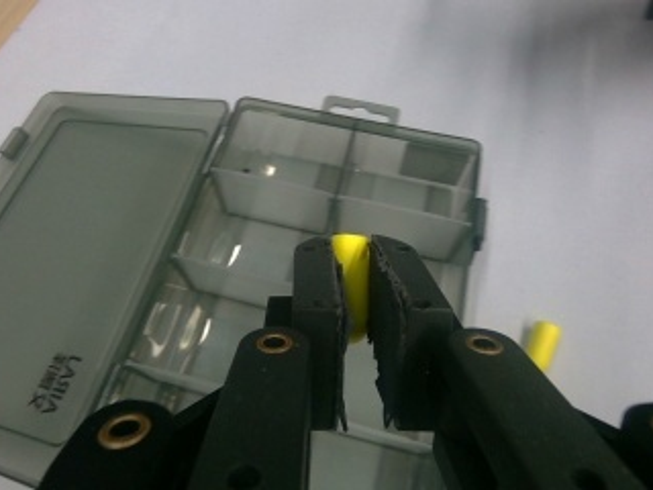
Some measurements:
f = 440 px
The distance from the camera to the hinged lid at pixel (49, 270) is 238 mm.
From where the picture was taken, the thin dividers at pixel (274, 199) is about 228 mm away.
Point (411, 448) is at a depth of 196 mm.
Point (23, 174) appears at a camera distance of 262 mm.
